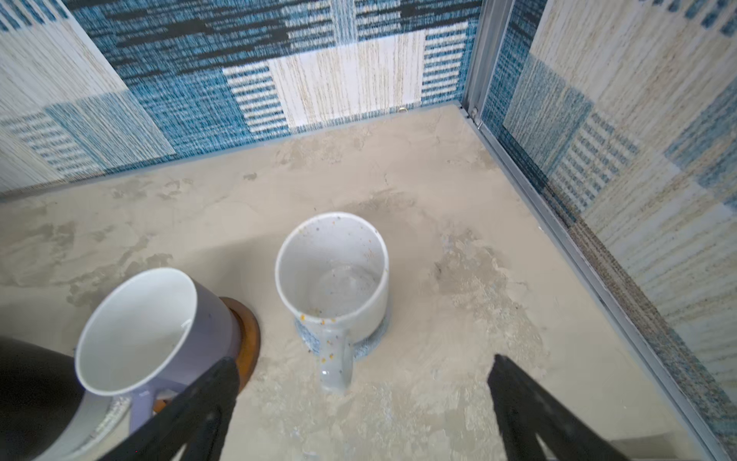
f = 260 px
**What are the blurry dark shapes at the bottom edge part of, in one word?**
Gripper

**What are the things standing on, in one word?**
Table

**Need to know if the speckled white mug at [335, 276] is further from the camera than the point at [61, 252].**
no

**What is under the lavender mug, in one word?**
Coaster

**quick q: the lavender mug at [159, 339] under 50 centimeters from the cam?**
yes

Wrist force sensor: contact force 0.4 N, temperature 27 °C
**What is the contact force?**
0.4 N

